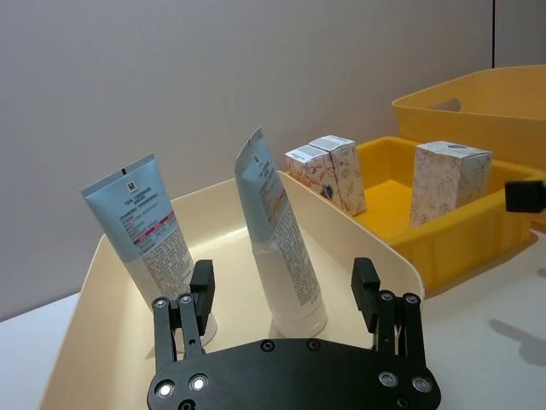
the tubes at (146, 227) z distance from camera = 0.270m
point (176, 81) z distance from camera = 0.421m
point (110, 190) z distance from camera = 0.250m
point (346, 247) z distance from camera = 0.317m
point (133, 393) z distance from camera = 0.284m
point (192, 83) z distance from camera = 0.427m
